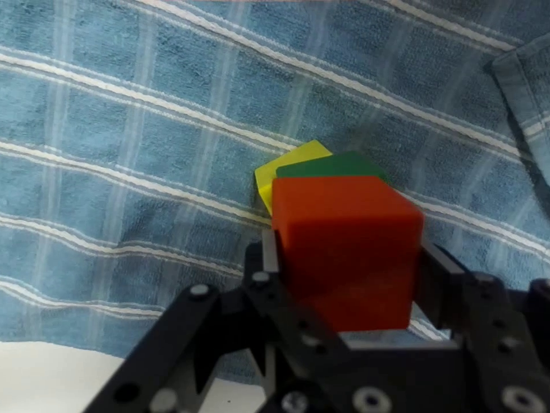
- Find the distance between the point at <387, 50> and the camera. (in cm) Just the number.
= 25.3
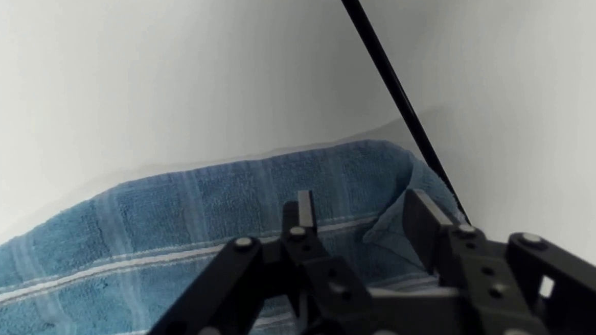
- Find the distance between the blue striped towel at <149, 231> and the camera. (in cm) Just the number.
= 22.9
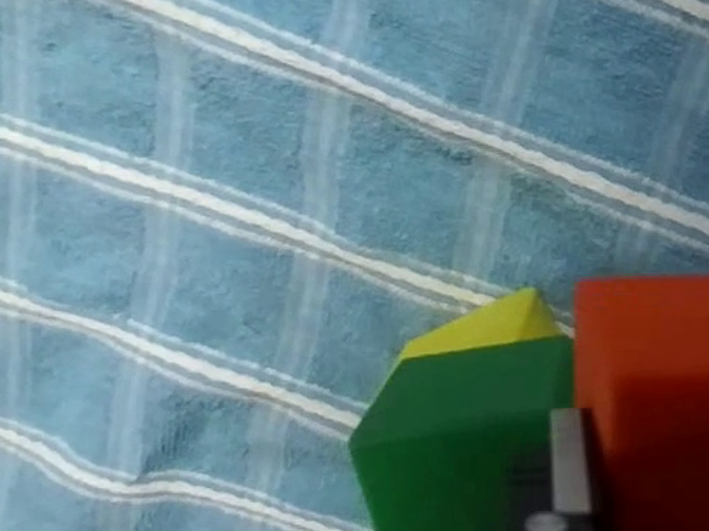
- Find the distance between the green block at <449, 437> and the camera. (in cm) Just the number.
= 22.2
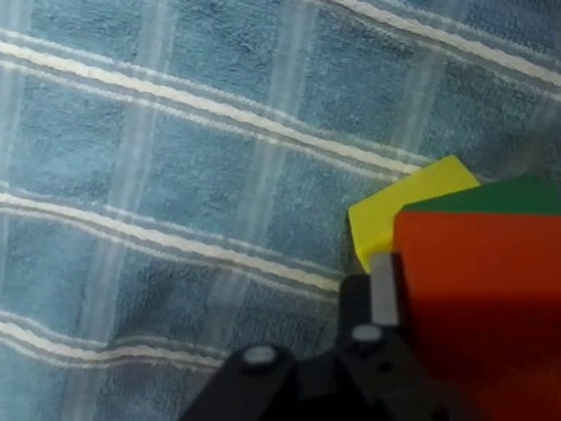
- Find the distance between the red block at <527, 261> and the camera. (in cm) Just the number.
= 14.6
